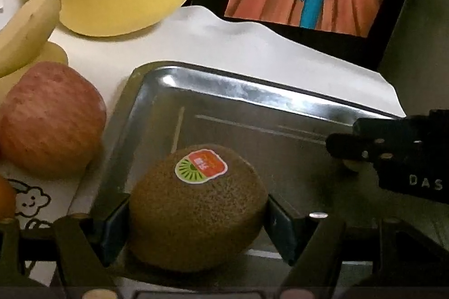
* **far object the small brown-green round fruit near (196, 208) vs the metal tray near (171, 106):** the metal tray
* **the small brown-green round fruit near (196, 208) grip opening:** 5.7 centimetres
